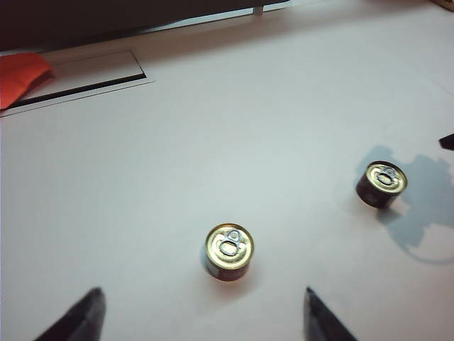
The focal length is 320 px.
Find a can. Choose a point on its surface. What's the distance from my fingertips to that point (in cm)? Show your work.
Where the fingertips would meet: at (201, 300), depth ≈ 9.5 cm
Can: at (381, 182), depth ≈ 42.5 cm
Ahead = object depth − fingertip depth = 42.5 − 9.5 = 33.0 cm
Right of the fingertips ≈ 20.5 cm
Down from the fingertips ≈ -2.3 cm
Distance = √(ahead² + right² + down²) = √(33.0² + 20.5² + (-2.3)²) = 38.9 cm
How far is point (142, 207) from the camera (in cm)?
41.5
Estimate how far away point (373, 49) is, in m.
0.706
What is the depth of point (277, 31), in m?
0.718
